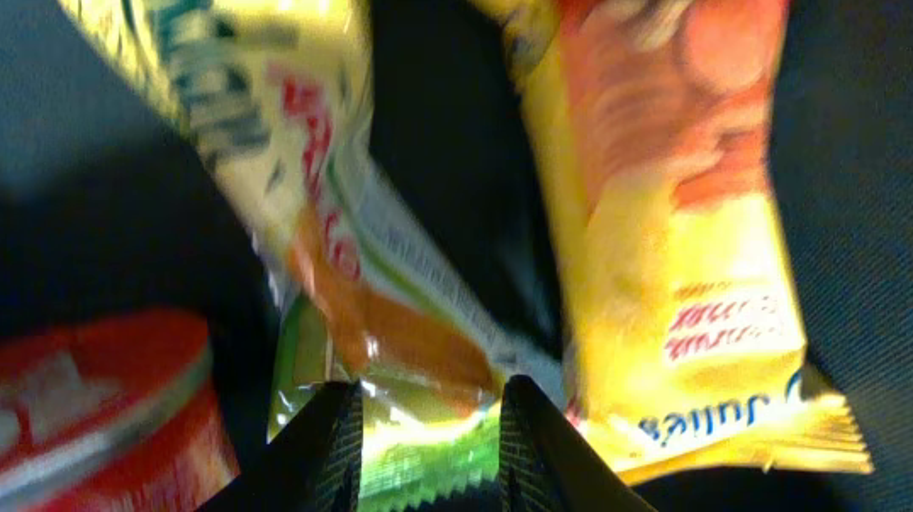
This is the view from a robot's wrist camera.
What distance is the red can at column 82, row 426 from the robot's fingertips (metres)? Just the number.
0.051
